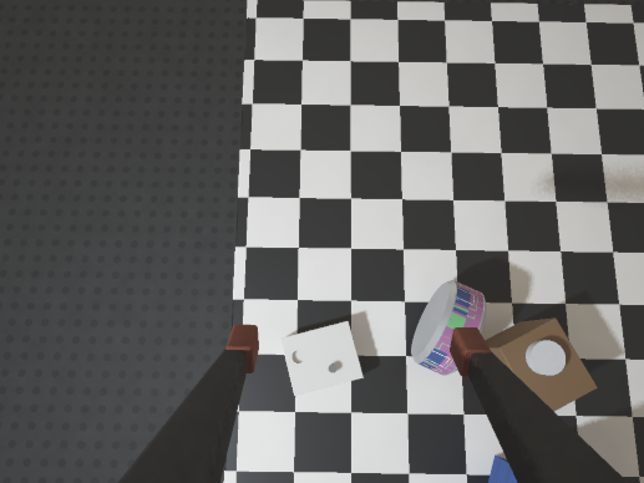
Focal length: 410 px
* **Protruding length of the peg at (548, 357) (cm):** 0.9 cm
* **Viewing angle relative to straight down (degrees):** 14 degrees
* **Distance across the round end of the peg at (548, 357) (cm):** 3.0 cm
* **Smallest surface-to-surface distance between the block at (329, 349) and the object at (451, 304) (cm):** 5.0 cm
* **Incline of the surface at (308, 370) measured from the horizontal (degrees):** 0 degrees
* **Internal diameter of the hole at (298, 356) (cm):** 1.3 cm
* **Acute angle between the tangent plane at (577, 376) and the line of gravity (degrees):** 90 degrees
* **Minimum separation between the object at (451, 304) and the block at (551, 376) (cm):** 2.5 cm
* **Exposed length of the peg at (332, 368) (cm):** 0.7 cm
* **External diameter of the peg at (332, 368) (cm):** 0.9 cm
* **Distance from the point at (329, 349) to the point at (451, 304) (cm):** 12.3 cm
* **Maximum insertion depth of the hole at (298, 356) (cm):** 0.5 cm
